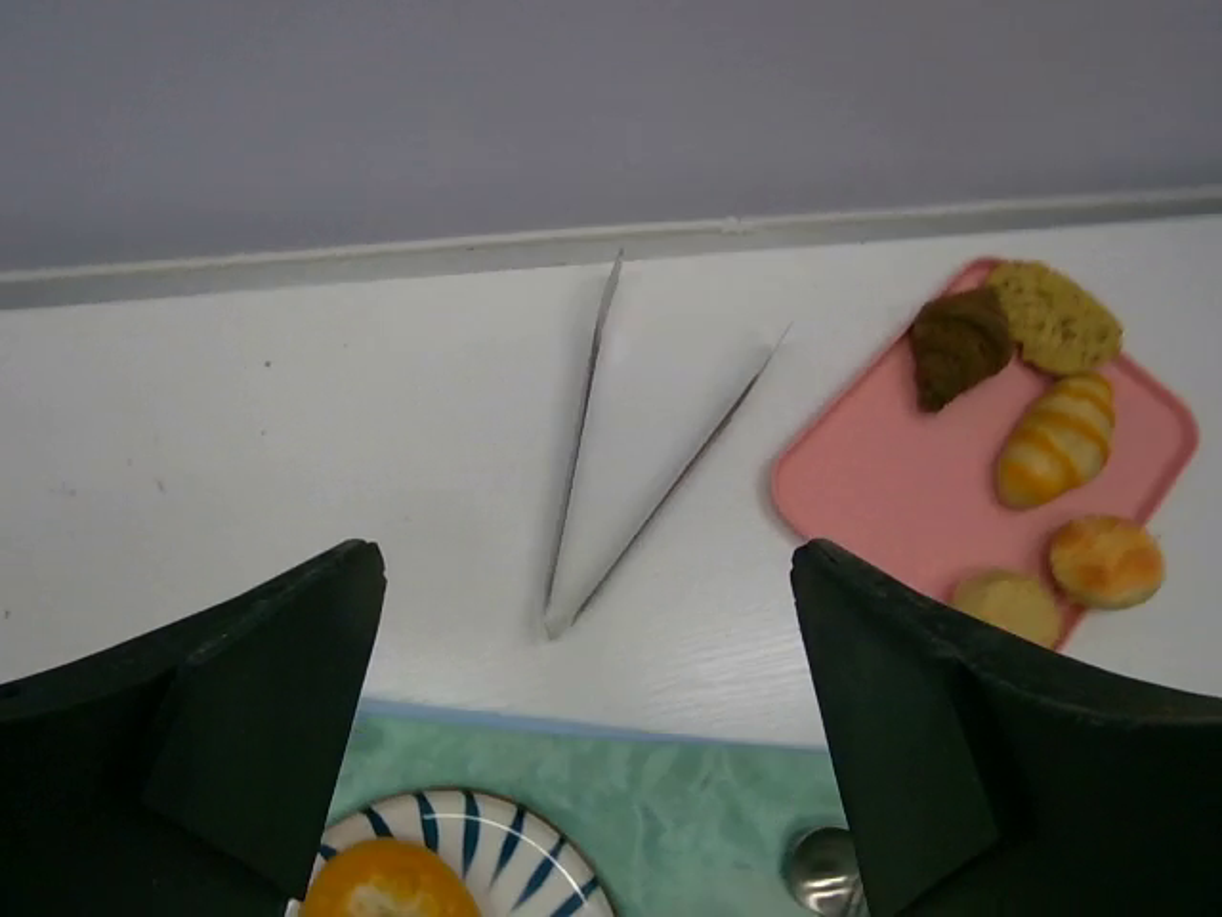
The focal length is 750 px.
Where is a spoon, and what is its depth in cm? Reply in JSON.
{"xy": [821, 874], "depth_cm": 40.7}
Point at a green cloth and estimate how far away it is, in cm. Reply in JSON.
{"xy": [684, 826], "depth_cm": 41.4}
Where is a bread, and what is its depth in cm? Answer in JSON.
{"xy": [1104, 558], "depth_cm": 47.3}
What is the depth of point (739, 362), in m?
0.540
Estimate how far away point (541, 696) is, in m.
0.438
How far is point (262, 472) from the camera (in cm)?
46.3
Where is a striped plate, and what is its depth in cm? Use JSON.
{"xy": [520, 868], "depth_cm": 39.4}
